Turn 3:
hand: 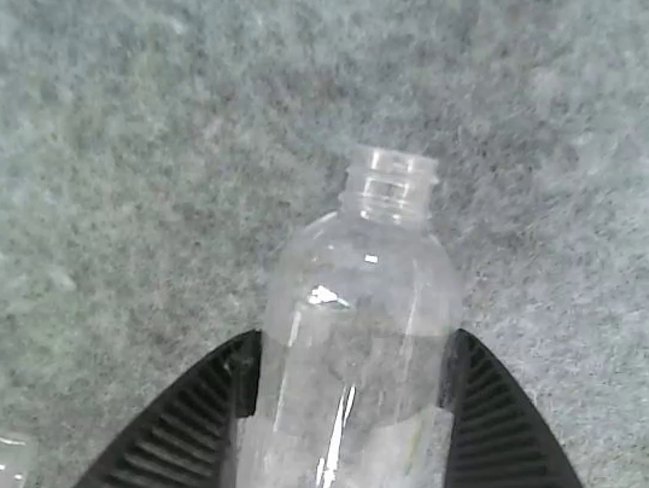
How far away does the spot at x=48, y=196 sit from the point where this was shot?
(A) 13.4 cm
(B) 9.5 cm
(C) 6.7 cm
(A) 13.4 cm
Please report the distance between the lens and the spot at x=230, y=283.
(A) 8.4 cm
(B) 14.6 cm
(B) 14.6 cm
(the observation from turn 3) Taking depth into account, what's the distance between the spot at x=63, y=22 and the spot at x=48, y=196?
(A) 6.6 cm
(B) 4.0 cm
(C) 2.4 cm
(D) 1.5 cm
(B) 4.0 cm
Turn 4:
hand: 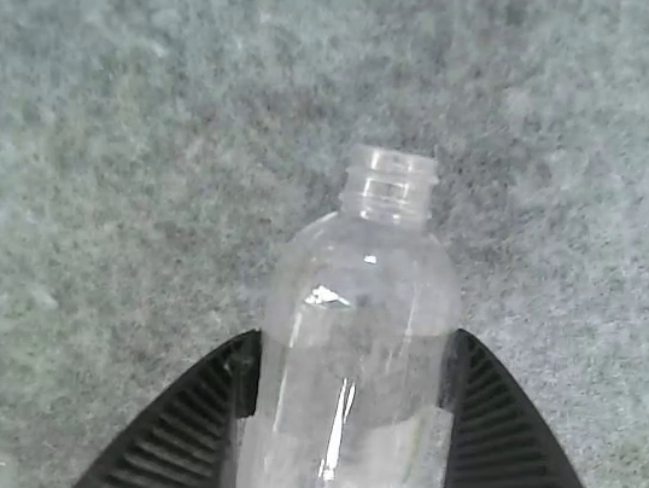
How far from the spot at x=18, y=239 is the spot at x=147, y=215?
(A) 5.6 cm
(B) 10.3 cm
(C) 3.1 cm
(C) 3.1 cm
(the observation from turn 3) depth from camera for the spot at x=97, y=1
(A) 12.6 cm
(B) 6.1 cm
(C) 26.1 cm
(A) 12.6 cm
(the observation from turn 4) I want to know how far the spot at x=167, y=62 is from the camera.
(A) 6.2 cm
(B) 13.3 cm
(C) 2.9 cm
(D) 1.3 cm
(B) 13.3 cm
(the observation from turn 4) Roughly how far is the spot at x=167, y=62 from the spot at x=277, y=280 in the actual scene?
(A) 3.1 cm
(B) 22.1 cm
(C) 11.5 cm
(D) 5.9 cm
(D) 5.9 cm
